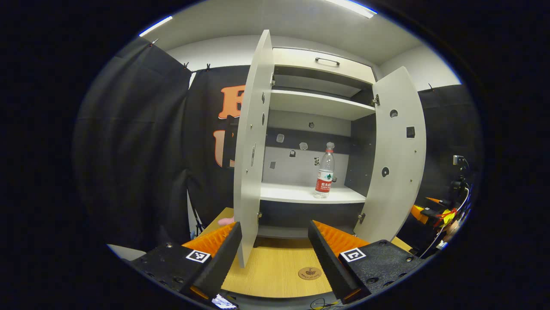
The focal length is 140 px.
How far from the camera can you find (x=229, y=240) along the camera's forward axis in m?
0.10

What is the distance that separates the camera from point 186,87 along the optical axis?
0.84 metres

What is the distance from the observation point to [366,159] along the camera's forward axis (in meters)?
0.55

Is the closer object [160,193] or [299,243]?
[299,243]

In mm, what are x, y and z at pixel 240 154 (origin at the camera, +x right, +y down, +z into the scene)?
(-60, -4, 234)

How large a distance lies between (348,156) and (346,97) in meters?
0.42

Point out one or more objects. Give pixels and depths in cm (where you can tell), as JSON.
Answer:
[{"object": "clear water bottle", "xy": [324, 172]}, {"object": "round emblem", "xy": [309, 272]}, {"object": "drawer", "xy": [326, 61], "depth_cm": 44.1}]

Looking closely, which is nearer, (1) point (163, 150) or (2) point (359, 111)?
(2) point (359, 111)

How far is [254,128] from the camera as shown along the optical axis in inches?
11.38

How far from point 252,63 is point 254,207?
43.0 centimetres

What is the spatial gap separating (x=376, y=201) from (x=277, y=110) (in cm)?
72.4

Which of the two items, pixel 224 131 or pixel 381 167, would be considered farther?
pixel 224 131

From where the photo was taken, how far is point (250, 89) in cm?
22.8

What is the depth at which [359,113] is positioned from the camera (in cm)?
55.5

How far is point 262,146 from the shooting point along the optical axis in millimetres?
438

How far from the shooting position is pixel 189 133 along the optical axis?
89.2 cm

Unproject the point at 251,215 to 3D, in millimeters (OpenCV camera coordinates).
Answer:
(-64, 180, 338)

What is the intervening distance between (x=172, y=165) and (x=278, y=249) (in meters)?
0.91
